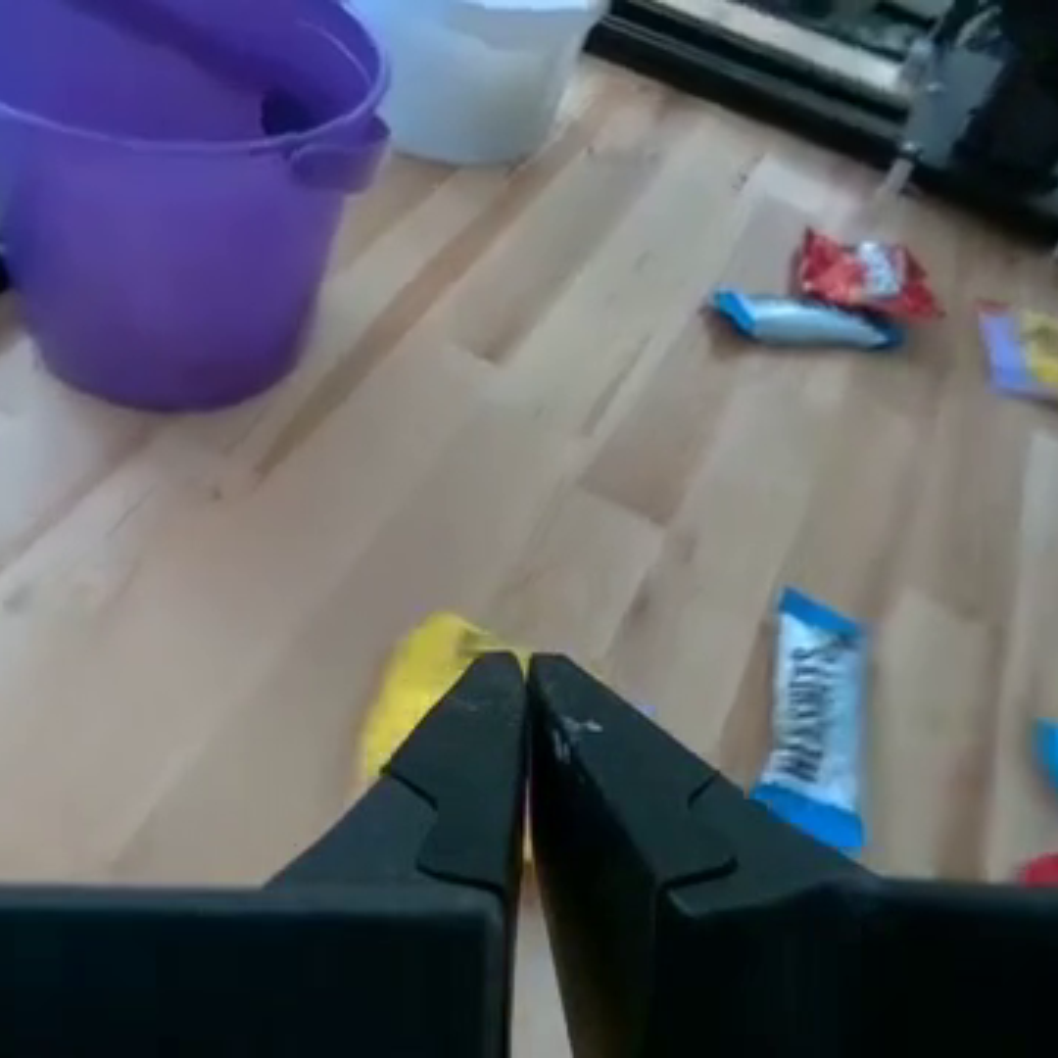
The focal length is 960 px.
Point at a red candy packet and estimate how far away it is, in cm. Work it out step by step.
Pixel: (865, 274)
Edge pixels: (798, 260), (930, 289)
Size in the image = √((930 − 798)² + (289 − 260)²) = 135 px
True size ≈ 6.5 cm
Distance = focal length × true size / size in the image = 960 × 6.5 / 135 = 46.2 cm
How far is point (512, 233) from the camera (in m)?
0.47
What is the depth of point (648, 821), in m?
0.07
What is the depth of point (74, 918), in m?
0.03
